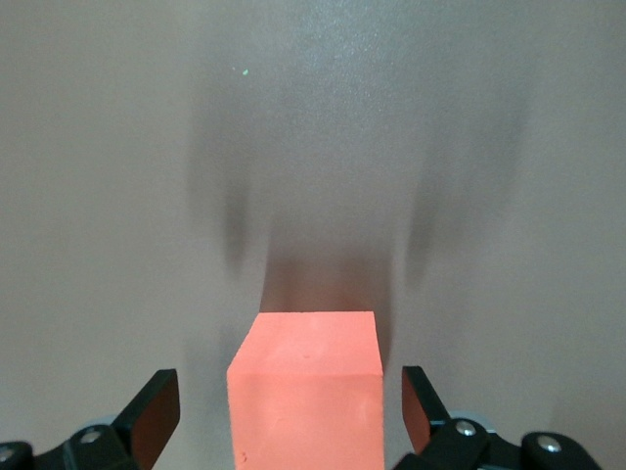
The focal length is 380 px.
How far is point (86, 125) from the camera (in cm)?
19.3
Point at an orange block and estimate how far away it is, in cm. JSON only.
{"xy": [305, 374], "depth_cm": 14.5}
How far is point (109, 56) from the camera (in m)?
0.185
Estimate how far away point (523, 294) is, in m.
0.190
